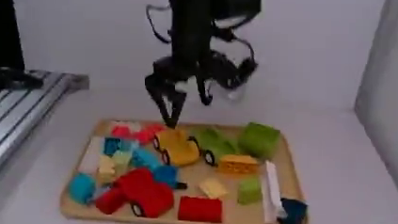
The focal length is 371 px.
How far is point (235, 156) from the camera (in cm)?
63.4
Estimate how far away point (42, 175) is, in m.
0.630
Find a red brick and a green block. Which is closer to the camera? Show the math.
Red brick: at (200, 209), depth: about 54.2 cm
Green block: at (259, 140), depth: about 66.1 cm
Compare the depths: 54.2 < 66.1
Closer to the camera: red brick
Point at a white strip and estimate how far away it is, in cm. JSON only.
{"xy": [274, 192], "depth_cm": 55.0}
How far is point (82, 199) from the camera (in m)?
0.565
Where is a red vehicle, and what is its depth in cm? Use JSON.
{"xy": [145, 192], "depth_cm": 55.8}
